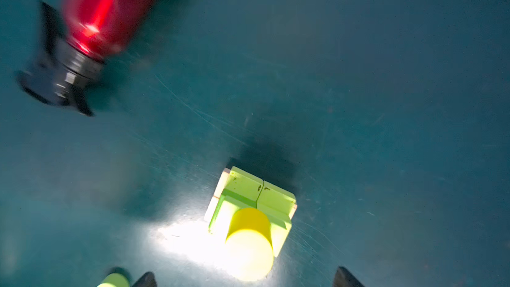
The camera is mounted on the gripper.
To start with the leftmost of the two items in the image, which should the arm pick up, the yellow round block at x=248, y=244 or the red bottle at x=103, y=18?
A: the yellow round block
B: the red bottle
B

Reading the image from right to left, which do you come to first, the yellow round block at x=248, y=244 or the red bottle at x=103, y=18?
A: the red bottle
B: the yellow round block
B

